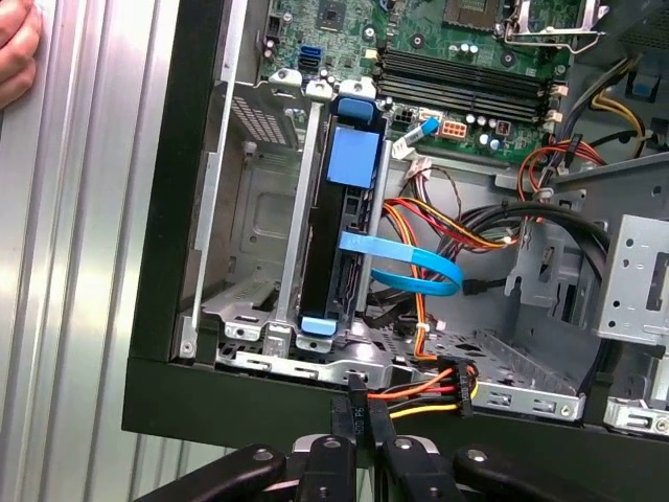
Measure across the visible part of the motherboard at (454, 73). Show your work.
Real span ≈ 23.4 cm
Edges: (265, 46), (565, 89)
Span in the image = √((565 − 265)² + (89 − 46)²) = 303 px
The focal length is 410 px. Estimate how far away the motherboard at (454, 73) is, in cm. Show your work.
Distance from the camera = focal length × real span / span in the image = 410 × 23.4 / 303 = 31.7 cm
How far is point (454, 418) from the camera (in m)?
0.189
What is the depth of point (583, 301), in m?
0.333
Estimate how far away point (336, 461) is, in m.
0.100
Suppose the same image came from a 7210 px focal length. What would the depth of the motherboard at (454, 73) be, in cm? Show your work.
Distance from the camera = focal length × real span / span in the image = 7210 × 23.4 / 303 = 556.8 cm
